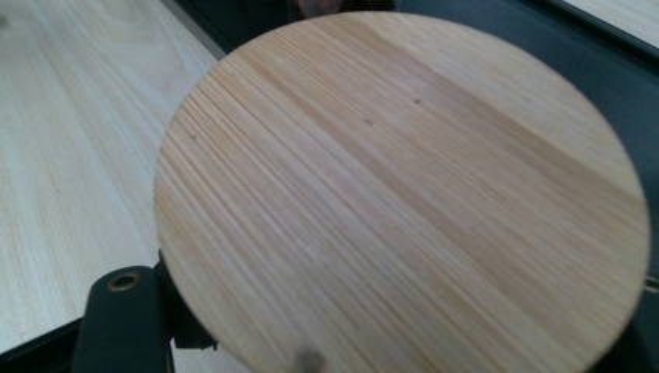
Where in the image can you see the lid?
(400,193)

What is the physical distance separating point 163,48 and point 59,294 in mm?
163

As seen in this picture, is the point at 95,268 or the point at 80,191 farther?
the point at 80,191

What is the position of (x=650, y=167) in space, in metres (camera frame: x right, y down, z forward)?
(0.166, -0.010, 0.173)

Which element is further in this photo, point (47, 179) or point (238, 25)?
point (238, 25)

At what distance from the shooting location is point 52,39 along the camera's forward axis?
0.235 meters

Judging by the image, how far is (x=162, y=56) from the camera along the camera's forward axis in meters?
0.224

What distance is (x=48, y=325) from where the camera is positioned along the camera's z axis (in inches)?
5.59

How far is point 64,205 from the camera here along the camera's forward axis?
171 mm

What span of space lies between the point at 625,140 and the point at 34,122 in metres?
0.335

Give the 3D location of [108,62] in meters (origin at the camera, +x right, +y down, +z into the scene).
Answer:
(-0.146, -0.083, 0.222)

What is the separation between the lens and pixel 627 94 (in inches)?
7.82

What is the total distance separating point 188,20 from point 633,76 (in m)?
0.293

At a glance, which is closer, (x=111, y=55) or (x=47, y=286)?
(x=47, y=286)

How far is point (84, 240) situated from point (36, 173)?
5.6 centimetres

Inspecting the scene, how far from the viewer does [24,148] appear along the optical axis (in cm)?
18.9

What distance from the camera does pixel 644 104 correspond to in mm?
194

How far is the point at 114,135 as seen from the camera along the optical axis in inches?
7.59
